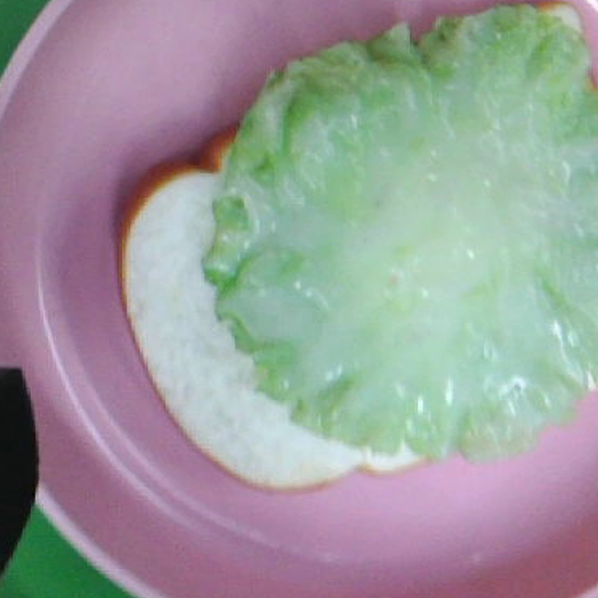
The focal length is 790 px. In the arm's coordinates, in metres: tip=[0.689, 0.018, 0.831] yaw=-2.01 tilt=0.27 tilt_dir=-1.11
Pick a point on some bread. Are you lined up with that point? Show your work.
Bread: at (193, 349)
Where the gripper would land: (292, 295)
Gap right in the picture ≈ -0.023 m
Gap up in the picture ≈ -0.014 m
Picture right, in the arm's axes = (cos(yaw), sin(yaw)) = (cos(-2.01), sin(-2.01)) = (-0.425, -0.905)
Picture up, in the arm's axes = (-sin(yaw), cos(yaw)) = (0.905, -0.425)
Move = gap right · picture right + gap up · picture up = -0.023 · (-0.425, -0.905) + (-0.014) · (0.905, -0.425) = (-0.003, 0.027) m
Goal = tip + move = (0.689, 0.018) + (-0.003, 0.027) = (0.686, 0.045) m
Length of the move = √((-0.003)² + 0.027²) = 0.027 m
Lined up (within 0.02 m)? 0.027 ≥ 0.02, so no
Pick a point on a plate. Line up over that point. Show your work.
Plate: at (81, 102)
Where the gripper would land: (292, 295)
Gap right in the picture ≈ -0.049 m
Gap up in the picture ≈ 0.045 m
Picture right, in the arm's axes = (cos(yaw), sin(yaw)) = (cos(-2.01), sin(-2.01)) = (-0.425, -0.905)
Picture up, in the arm's axes = (-sin(yaw), cos(yaw)) = (0.905, -0.425)
Move = gap right · picture right + gap up · picture up = -0.049 · (-0.425, -0.905) + 0.045 · (0.905, -0.425) = (0.062, 0.025) m
Goal = tip + move = (0.689, 0.018) + (0.062, 0.025) = (0.751, 0.043) m
Length of the move = √(0.062² + 0.025²) = 0.067 m
Lined up before moving (within 0.02 m)? 0.067 ≥ 0.02, so no
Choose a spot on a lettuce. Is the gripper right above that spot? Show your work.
Lettuce: at (434, 230)
Where the gripper would land: (292, 295)
Gap right in the picture ≈ 0.035 m
Gap up in the picture ≈ 0.015 m
Picture right, in the arm's axes = (cos(yaw), sin(yaw)) = (cos(-2.01), sin(-2.01)) = (-0.425, -0.905)
Picture up, in the arm's axes = (-sin(yaw), cos(yaw)) = (0.905, -0.425)
Move = gap right · picture right + gap up · picture up = 0.035 · (-0.425, -0.905) + 0.015 · (0.905, -0.425) = (-0.001, -0.038) m
Goal = tip + move = (0.689, 0.018) + (-0.001, -0.038) = (0.688, -0.020) m
Length of the move = √((-0.001)² + (-0.038)²) = 0.038 m
Lined up (within 0.02 m)? 0.038 ≥ 0.02, so no
